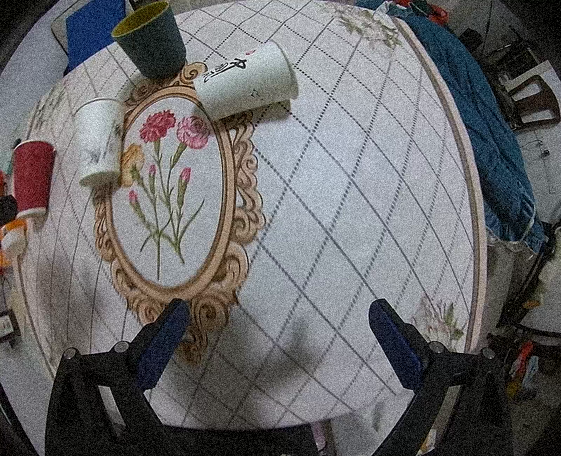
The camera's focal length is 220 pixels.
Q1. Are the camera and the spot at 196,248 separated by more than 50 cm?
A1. no

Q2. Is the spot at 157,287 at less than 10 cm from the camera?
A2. no

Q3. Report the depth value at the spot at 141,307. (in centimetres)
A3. about 21.1 cm

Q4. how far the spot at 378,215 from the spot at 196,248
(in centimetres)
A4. about 20.1 cm

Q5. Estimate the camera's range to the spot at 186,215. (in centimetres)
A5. about 21.3 cm

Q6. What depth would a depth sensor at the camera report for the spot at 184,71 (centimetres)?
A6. about 20.7 cm

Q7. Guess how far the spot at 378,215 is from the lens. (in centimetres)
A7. about 22.4 cm

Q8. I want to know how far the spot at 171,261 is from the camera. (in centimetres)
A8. about 21.2 cm

